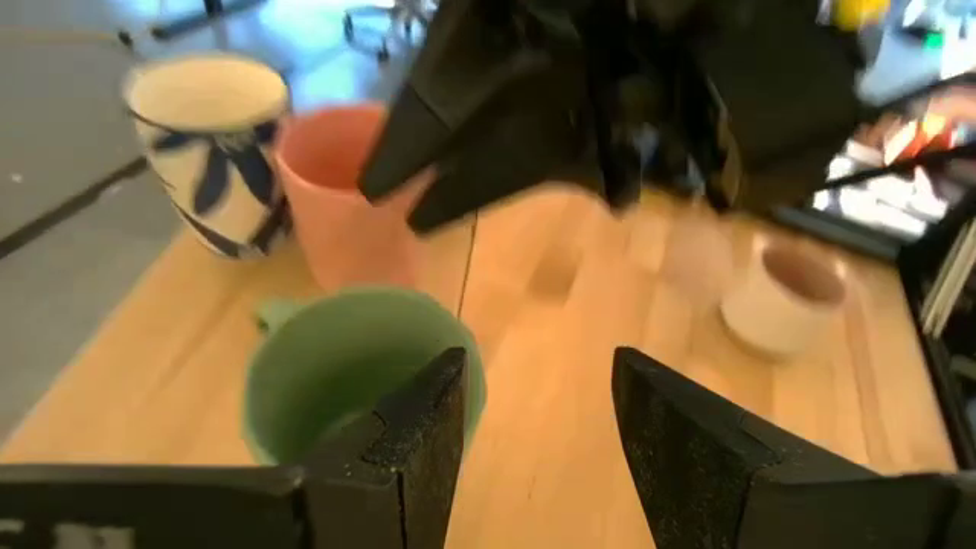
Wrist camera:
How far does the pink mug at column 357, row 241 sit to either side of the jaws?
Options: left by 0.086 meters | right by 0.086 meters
left by 0.086 meters
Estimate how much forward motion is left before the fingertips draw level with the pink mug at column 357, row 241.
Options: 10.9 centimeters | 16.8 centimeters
16.8 centimeters
